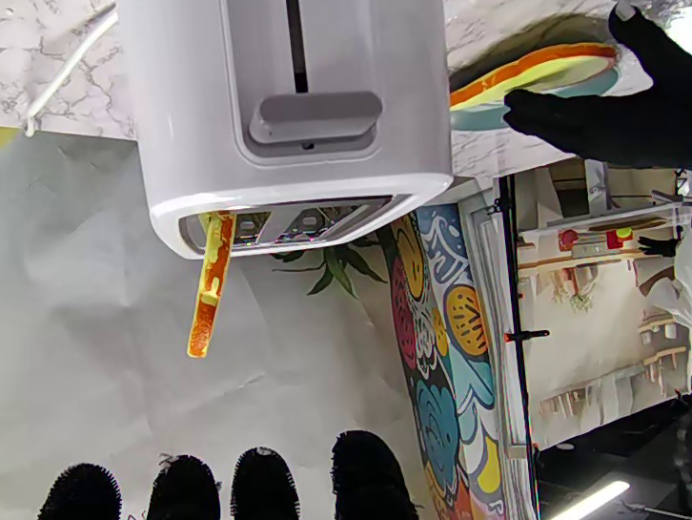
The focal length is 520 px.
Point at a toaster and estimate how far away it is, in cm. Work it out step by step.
Location: (289, 89)
Edge pixels: (135, 119), (448, 97)
Size in the image = √((448 − 135)² + (119 − 97)²) = 314 px
True size ≈ 12.3 cm
Depth = focal length × true size / size in the image = 520 × 12.3 / 314 = 20.4 cm
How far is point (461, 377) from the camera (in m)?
1.289
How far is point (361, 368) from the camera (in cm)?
111.4
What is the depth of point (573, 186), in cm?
266.6
